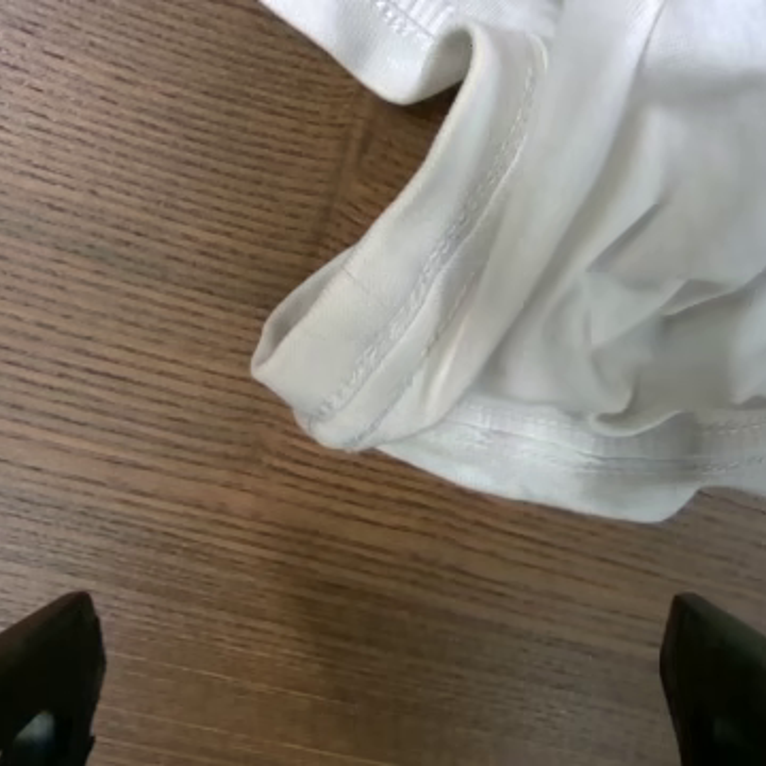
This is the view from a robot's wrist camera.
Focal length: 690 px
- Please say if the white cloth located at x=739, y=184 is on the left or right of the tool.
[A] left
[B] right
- B
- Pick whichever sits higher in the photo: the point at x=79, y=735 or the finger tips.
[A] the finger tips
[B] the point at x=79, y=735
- A
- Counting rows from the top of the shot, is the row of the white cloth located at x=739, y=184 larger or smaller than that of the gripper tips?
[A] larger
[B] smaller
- B
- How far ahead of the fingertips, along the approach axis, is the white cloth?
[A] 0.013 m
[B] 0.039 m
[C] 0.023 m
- B
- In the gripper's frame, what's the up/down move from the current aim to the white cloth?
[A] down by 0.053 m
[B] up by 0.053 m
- B
